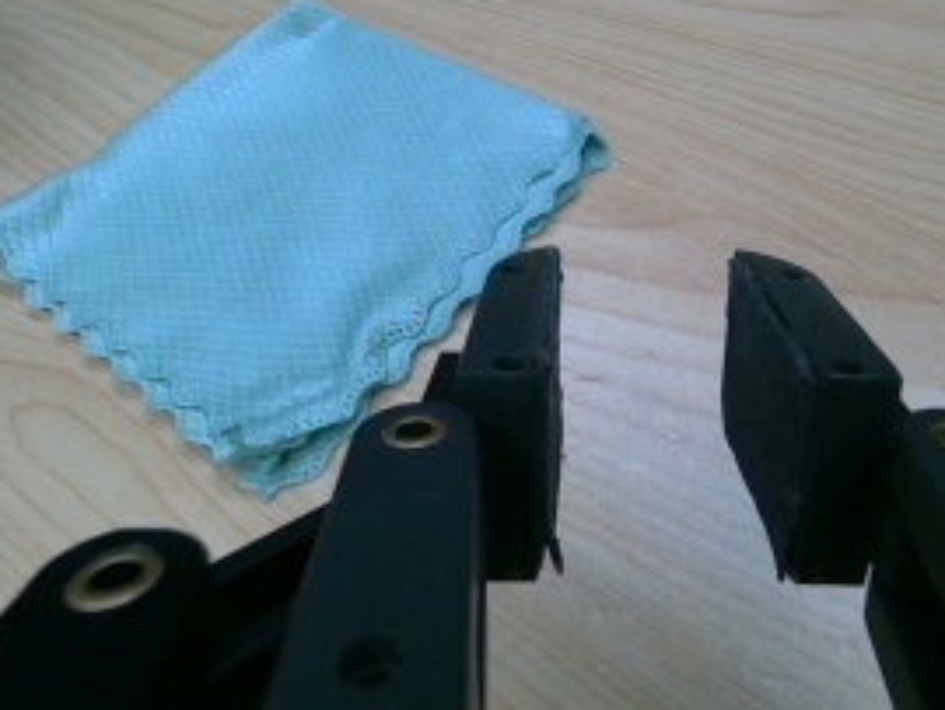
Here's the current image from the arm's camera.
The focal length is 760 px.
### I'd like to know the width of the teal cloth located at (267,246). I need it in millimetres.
126 mm

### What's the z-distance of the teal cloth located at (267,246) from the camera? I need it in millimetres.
195 mm

